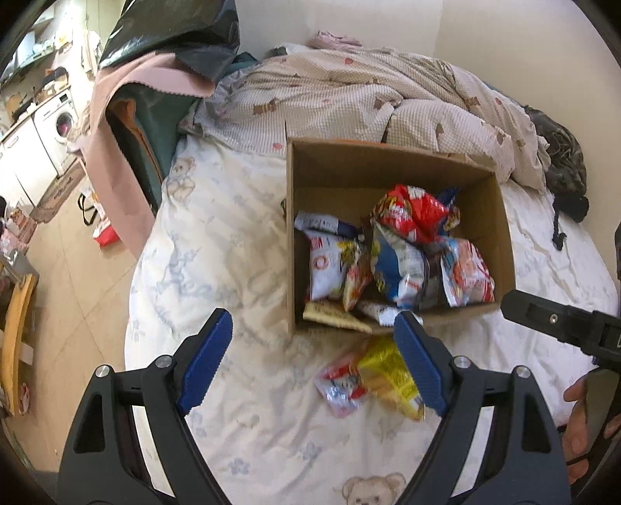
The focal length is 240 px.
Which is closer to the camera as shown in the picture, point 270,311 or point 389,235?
point 389,235

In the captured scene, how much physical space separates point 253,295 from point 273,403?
0.136 meters

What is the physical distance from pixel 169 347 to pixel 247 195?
0.281 meters

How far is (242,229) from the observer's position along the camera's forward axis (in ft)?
1.170

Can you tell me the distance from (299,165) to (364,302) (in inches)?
6.79

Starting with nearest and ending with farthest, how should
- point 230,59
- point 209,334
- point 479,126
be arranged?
point 209,334 → point 479,126 → point 230,59

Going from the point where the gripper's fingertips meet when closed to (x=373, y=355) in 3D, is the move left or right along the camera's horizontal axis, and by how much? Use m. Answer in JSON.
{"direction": "right", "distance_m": 0.061}

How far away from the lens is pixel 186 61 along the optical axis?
343mm

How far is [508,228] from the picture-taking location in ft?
0.767

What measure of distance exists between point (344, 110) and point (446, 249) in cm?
39.3

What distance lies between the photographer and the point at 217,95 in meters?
0.571

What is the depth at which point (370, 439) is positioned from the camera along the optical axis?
19.3 centimetres

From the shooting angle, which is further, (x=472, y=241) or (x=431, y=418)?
(x=472, y=241)

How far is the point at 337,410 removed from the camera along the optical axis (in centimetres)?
21.4

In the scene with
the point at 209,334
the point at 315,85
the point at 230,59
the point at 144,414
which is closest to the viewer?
the point at 209,334

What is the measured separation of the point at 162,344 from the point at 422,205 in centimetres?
34.8

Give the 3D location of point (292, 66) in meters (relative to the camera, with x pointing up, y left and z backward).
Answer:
(0.516, 0.057, -0.531)

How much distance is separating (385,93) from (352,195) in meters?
0.368

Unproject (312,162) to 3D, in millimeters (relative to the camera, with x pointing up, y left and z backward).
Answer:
(98, -1, -259)

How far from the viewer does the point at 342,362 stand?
9.84 inches

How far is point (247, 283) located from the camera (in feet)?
0.997

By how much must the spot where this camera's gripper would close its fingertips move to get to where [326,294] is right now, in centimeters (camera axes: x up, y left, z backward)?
(-1.2, -1.5, -11.0)

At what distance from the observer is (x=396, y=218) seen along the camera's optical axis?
0.227m

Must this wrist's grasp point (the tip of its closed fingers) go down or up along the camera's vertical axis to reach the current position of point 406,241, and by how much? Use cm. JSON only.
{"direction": "up", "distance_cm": 4.3}

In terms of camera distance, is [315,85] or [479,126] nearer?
[479,126]

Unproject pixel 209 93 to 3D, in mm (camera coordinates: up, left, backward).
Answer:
(307, 205, -369)

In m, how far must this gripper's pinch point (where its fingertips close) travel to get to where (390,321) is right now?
0.103
